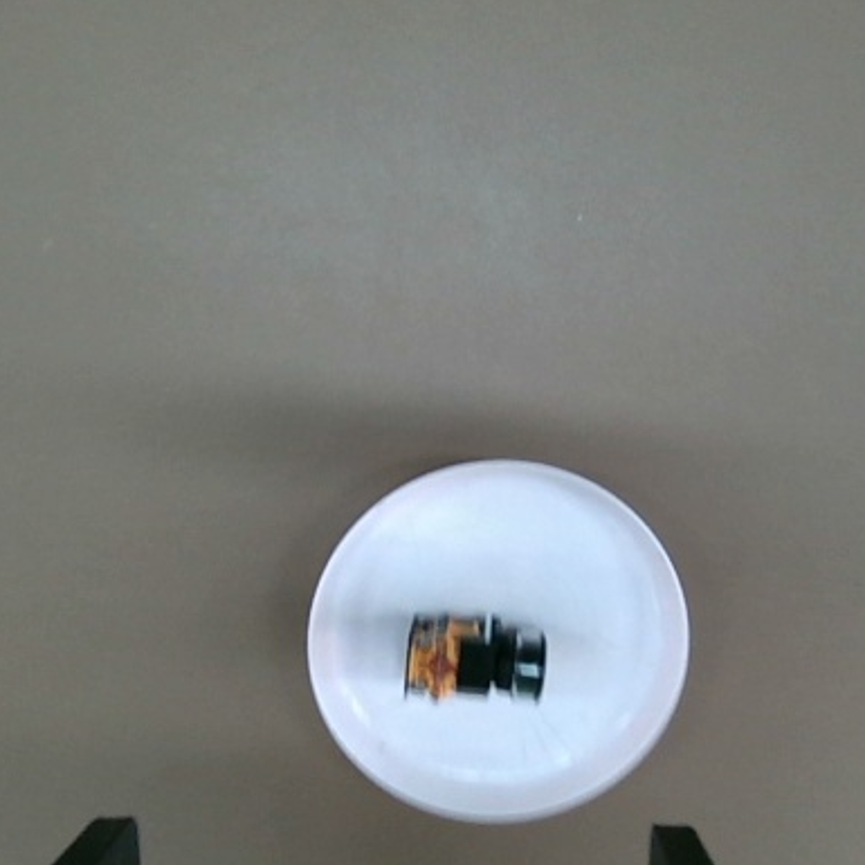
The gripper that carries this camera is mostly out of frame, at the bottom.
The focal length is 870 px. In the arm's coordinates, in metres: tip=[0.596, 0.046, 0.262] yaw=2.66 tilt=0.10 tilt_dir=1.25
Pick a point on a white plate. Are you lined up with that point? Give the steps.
White plate: at (522, 542)
Spot straight below the gripper: (422, 537)
Error right in the image: about 0.048 m
Error up in the image: about -0.003 m
Image right, in the arm's axes = (cos(yaw), sin(yaw)) = (cos(2.66), sin(2.66)) = (-0.886, 0.463)
Image up, in the arm's axes = (-sin(yaw), cos(yaw)) = (-0.463, -0.886)
Move = error right * image right + error up * image up = 0.048 * (-0.886, 0.463) + (-0.003) * (-0.463, -0.886) = (-0.041, 0.025) m
Goal = tip + move = (0.596, 0.046) + (-0.041, 0.025) = (0.555, 0.071) m
Length of the move = sqrt((-0.041)^2 + 0.025^2) = 0.048 m
Lined up (within 0.02 m)? 0.048 >= 0.02, so no
